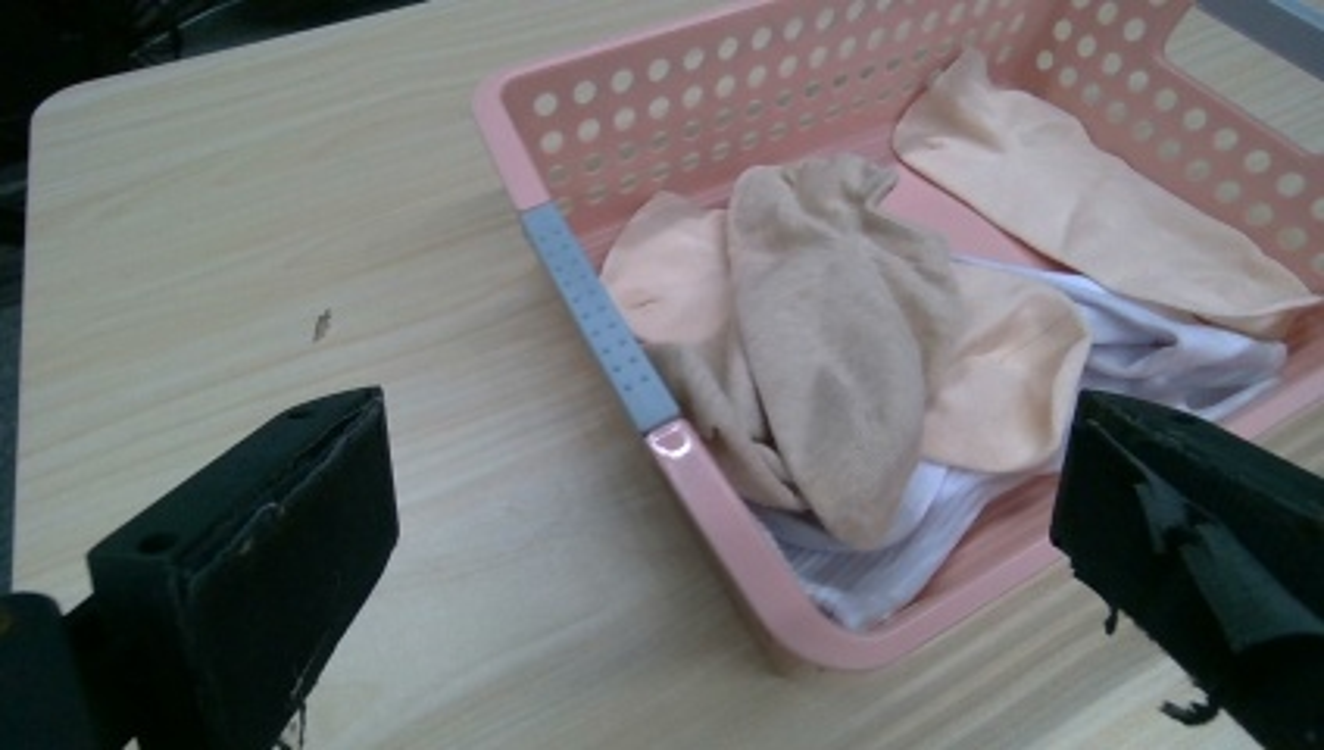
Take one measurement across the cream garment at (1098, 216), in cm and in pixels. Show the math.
Physical size: about 17.6 cm
Opposite edges: (922, 95), (1275, 337)
Apparent size = sqrt((1275 - 922)^2 + (337 - 95)^2) = 428 px
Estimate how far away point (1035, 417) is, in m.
0.223
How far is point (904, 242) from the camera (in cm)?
23.2
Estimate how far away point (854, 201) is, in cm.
24.8
